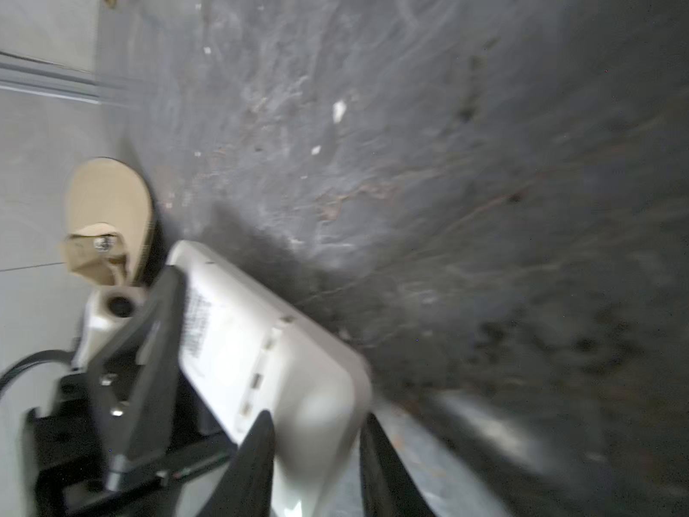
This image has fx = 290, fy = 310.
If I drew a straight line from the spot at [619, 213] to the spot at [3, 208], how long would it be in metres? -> roughly 0.664 metres
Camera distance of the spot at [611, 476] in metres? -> Estimated at 0.067 metres.
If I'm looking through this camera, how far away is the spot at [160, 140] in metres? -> About 0.238 metres from the camera.
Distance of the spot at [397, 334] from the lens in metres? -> I'd say 0.099 metres.
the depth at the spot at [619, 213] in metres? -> Depth: 0.060 metres.
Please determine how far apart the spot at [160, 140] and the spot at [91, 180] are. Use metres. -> ~0.144 metres
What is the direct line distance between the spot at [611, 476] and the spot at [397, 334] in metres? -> 0.054 metres or so.
